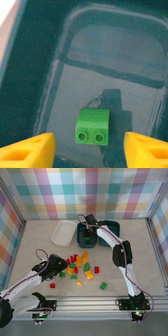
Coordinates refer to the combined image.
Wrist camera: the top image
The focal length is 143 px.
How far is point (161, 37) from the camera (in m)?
0.16
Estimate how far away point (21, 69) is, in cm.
13.4
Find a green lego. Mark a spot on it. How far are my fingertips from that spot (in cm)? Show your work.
Where the fingertips would meet: pixel (89, 139), depth ~ 9.3 cm
Green lego: pixel (93, 126), depth ~ 13.4 cm
Forward = object depth - fingertip depth = 13.4 - 9.3 = 4.1 cm
Right of the fingertips ~ 0.4 cm
Down from the fingertips ~ 0.3 cm
Distance = sqrt(forward**2 + right**2 + down**2) = sqrt(4.1**2 + 0.4**2 + 0.3**2) = 4.1 cm
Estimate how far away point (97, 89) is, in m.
0.17
